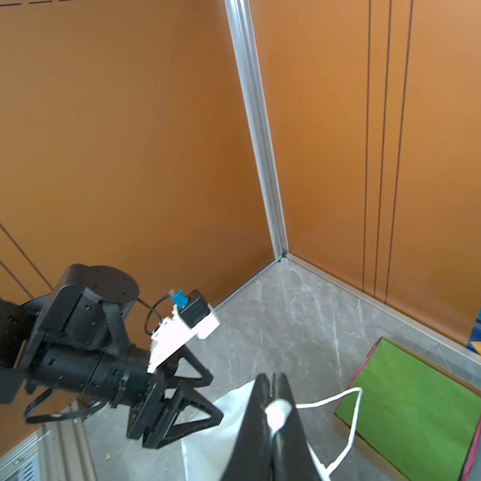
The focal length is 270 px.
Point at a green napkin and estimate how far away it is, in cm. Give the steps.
Location: (420, 413)
Edge pixels: (387, 460), (441, 373)
Span in the image = √((441 - 387)² + (460 - 373)²) = 102 px
True span ≈ 19.6 cm
Distance = focal length · true span / span in the image = 270 · 19.6 / 102 = 51.9 cm
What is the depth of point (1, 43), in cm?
43.2
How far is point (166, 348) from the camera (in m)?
0.33
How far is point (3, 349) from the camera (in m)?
0.24
